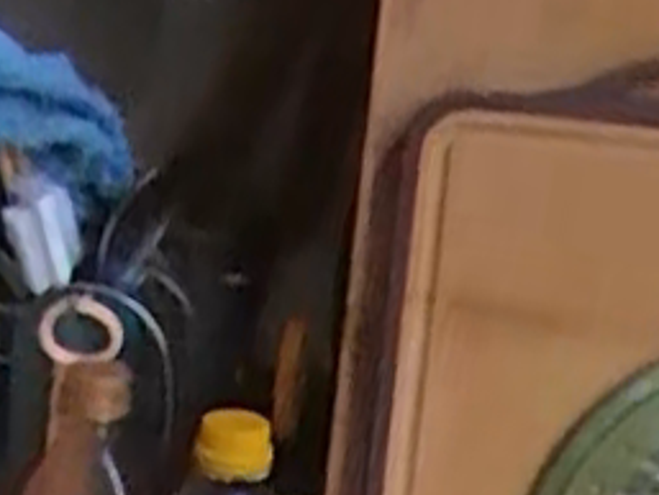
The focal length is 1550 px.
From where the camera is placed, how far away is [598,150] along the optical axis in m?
0.67

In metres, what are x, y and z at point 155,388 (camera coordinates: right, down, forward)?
(-0.096, 0.078, 0.862)

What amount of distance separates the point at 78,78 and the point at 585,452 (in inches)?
12.15

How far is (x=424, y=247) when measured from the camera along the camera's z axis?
675 millimetres

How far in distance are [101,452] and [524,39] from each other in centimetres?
29.9

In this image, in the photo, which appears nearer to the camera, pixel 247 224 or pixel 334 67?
pixel 334 67

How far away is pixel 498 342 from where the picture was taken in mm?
684

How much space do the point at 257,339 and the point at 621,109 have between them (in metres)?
0.29

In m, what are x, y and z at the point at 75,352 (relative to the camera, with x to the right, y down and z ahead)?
(-0.128, 0.053, 0.787)

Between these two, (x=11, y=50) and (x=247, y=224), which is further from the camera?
(x=247, y=224)

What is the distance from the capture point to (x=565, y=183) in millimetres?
688

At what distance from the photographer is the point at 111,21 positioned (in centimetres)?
89.6

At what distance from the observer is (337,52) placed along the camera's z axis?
0.77 m

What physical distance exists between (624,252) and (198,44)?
0.926 ft

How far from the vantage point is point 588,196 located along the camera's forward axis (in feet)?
2.27

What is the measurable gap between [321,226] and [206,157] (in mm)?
105

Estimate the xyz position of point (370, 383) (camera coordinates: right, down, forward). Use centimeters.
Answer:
(1.9, 6.3, 71.5)

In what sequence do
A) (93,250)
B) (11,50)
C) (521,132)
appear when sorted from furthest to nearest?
(93,250) → (11,50) → (521,132)

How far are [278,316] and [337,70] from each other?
0.16 metres

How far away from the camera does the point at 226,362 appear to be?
0.89 m

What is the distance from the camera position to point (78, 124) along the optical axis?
0.78 m

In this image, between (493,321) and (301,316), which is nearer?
(493,321)

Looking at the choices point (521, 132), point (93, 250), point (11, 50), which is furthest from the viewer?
point (93, 250)
